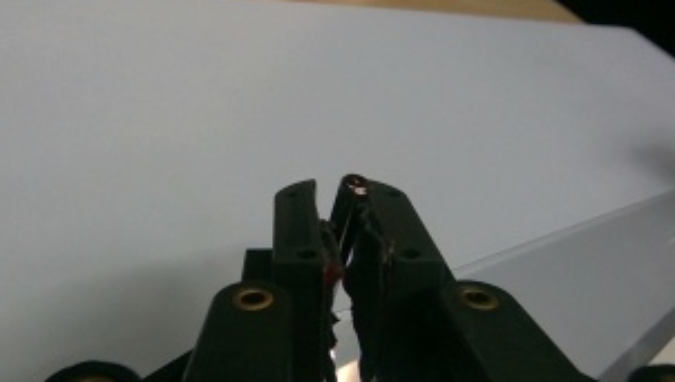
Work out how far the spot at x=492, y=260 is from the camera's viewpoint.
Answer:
Around 204mm
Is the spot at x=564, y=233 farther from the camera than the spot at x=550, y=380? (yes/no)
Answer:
Yes
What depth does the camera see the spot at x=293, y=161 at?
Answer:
Around 197mm
